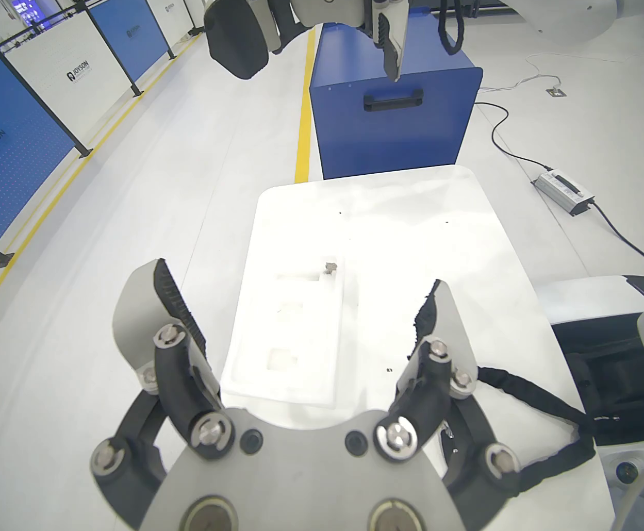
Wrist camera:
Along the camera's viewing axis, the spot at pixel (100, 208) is 187 cm out.
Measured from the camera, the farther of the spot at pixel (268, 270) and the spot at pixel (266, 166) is the spot at pixel (266, 166).
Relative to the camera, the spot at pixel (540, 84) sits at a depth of 192 cm.
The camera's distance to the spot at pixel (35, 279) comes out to 154 cm.
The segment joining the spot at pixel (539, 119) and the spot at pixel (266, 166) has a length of 194 cm.
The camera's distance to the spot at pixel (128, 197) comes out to 188 cm.
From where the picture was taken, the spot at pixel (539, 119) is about 168 cm away.
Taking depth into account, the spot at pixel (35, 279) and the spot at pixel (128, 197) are 90 cm apart.
